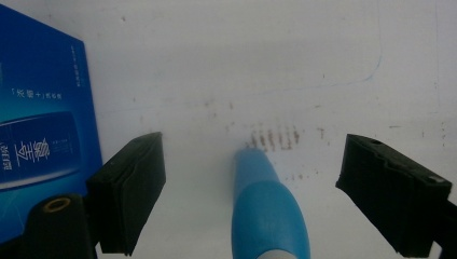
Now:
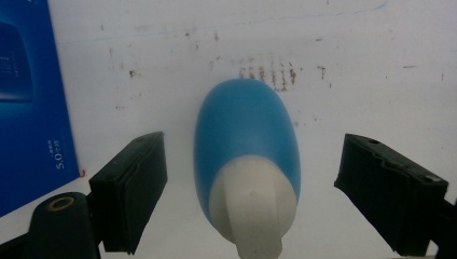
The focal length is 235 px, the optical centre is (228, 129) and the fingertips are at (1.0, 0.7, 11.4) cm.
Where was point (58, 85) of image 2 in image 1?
[97, 149]
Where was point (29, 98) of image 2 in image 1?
[79, 168]
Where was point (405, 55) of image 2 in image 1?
[390, 117]
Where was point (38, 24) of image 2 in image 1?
[84, 102]
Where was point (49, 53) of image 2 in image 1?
[91, 124]
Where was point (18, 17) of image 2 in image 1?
[72, 102]
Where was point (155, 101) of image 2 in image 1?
[179, 160]
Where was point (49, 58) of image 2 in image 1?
[91, 128]
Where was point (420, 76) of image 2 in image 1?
[404, 134]
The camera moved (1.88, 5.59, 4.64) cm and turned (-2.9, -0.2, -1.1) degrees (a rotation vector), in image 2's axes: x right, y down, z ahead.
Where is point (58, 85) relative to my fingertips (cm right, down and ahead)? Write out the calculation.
In image 1: (97, 149)
Lens distortion: small
Corrected for the turn = (97, 149) rotated by (2.9, 0.2, 1.1) degrees = (98, 135)
Shift in y = 135 - 85 = 50 px
Pixels from centre = 135 - 129 = 6 px
Depth = (focal length * move down - pixels from centre * move ahead) / shift = (235 * 5.59 - 6 * 4.64) / 50 = (1313.65 - 27.84) / 50 = 1285.81 / 50 = 25.7 cm
Right of the camera ~ -18.9 cm
Down from the camera ~ -4.8 cm
Offset = (right, down, depth) - fingertips = (-18.9, -4.8, 25.7) - (1.0, 0.7, 11.4) = (-19.9, -5.5, 14.3) cm
Would the fingertips close on that exact spot? no
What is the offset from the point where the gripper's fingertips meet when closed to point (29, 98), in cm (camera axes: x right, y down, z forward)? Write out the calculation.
In image 1: (79, 168)
Lens distortion: small
Corrected for the turn = (79, 168) rotated by (2.9, 0.2, 1.1) degrees = (81, 153)
Shift in y = 153 - 98 = 55 px
Pixels from centre = 153 - 129 = 24 px
Depth = (focal length * move down - pixels from centre * move ahead) / shift = (235 * 5.59 - 24 * 4.64) / 55 = (1313.65 - 111.36) / 55 = 1202.29 / 55 = 21.9 cm
Right of the camera ~ -18.8 cm
Down from the camera ~ -2.9 cm
Offset = (right, down, depth) - fingertips = (-18.8, -2.9, 21.9) - (1.0, 0.7, 11.4) = (-19.8, -3.6, 10.5) cm
Would the fingertips close on that exact spot? no
